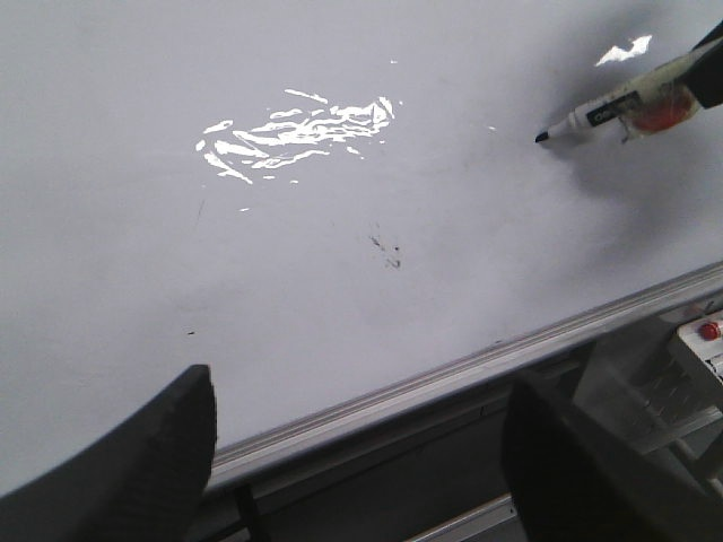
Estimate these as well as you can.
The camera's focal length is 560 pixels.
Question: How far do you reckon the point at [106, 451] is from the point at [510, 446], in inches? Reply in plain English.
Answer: ~2.9 in

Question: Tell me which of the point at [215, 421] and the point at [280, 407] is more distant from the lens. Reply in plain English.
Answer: Probably the point at [280, 407].

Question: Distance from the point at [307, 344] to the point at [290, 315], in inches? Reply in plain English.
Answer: It's about 0.8 in.

